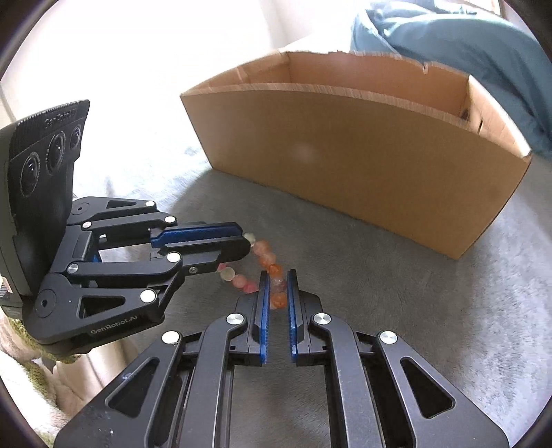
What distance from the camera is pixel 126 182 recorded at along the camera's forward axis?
12.63 inches

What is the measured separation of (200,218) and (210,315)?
0.354ft

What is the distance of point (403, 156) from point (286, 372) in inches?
6.23

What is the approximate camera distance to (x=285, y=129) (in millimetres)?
156

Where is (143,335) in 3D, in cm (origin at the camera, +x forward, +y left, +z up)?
(14.0, 12.2, -9.5)

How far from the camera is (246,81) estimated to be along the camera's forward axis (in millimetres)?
234

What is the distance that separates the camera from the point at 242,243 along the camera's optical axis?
5.48 inches

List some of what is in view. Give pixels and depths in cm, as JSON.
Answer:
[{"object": "open cardboard box", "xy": [362, 162], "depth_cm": 13.9}]

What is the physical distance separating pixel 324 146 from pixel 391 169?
52 mm

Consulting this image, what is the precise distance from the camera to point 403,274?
0.143 m

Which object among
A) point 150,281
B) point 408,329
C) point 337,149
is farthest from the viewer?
point 337,149

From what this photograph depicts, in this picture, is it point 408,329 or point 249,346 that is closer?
point 249,346

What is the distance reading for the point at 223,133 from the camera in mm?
202

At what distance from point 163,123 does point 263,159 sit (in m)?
0.481

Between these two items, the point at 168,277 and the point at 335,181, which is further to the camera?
the point at 335,181

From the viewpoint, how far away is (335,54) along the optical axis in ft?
0.765

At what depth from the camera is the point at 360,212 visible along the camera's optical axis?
17.9 centimetres

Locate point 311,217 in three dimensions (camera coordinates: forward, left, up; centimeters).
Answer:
(19.4, -2.8, 1.0)
